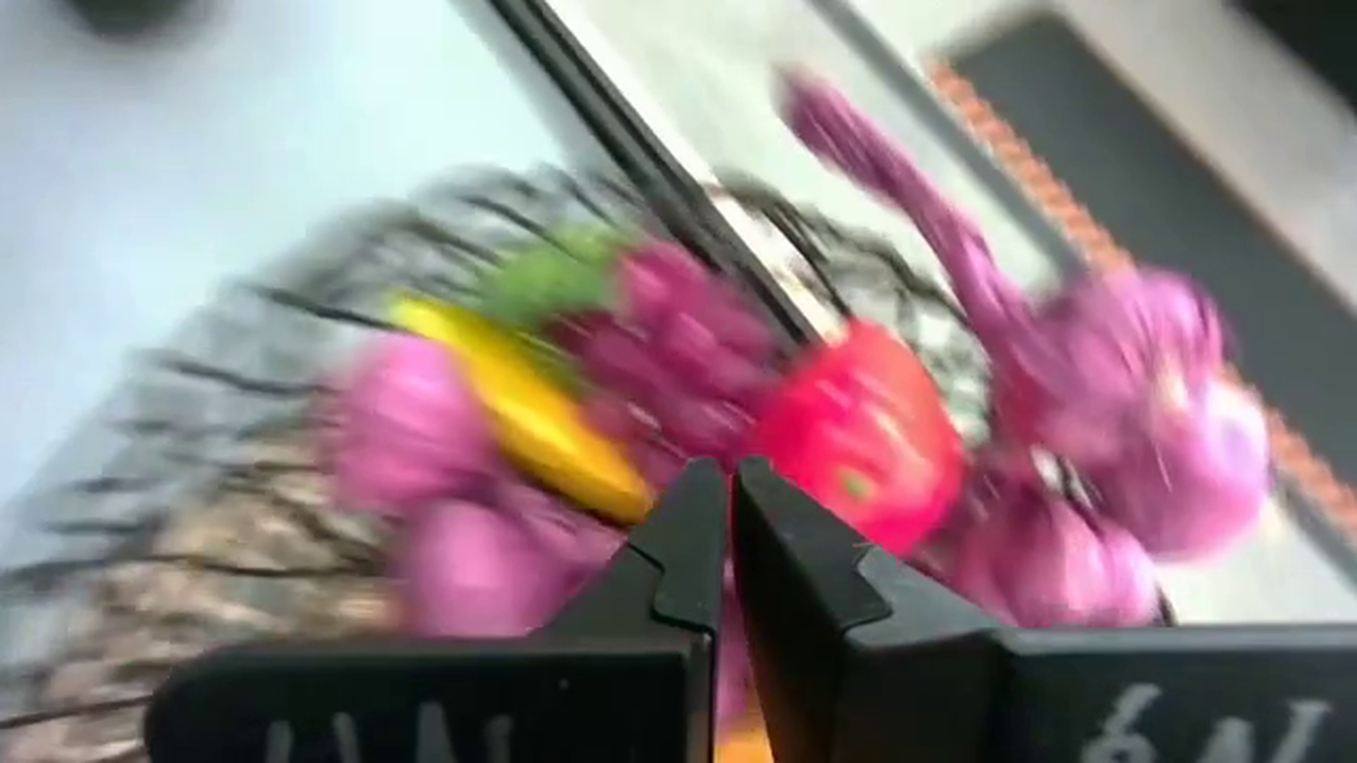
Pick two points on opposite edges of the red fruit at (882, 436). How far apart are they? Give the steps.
Real size ≈ 4.8 cm
Opposite edges: (791, 370), (958, 492)
Size in pixels = √((958 - 791)² + (492 - 370)²) = 207 px
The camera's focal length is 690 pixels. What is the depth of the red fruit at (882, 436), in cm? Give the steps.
Distance = focal length × real size / size in pixels = 690 × 4.8 / 207 = 16.0 cm
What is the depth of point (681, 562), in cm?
7.1
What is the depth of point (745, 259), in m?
0.322
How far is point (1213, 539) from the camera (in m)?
0.151
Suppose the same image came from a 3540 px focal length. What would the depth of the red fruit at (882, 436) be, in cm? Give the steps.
Distance = focal length × real size / size in pixels = 3540 × 4.8 / 207 = 82.1 cm
